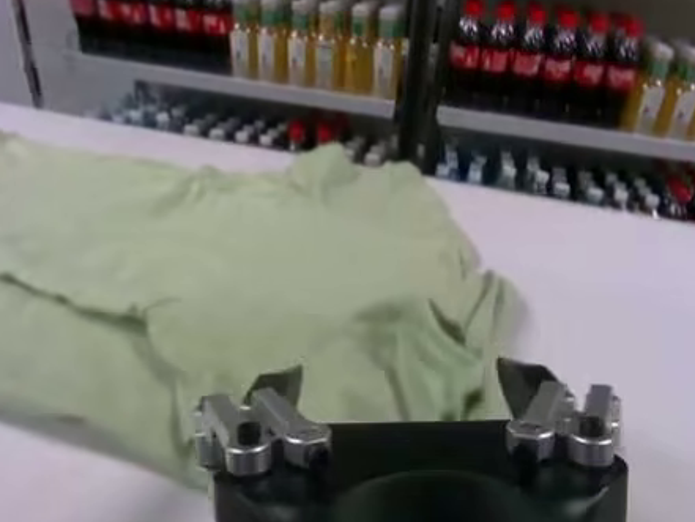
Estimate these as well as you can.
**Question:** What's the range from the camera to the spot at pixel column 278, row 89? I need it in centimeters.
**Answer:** 130.3

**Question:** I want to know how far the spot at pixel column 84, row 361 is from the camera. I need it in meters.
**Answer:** 0.301

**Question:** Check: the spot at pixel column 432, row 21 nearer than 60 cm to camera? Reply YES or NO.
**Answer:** NO

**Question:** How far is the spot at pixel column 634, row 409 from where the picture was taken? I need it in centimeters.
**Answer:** 29.2

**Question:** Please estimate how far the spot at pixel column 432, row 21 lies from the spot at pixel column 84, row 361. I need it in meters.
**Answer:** 1.025

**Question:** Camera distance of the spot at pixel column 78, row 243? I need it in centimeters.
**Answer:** 41.1

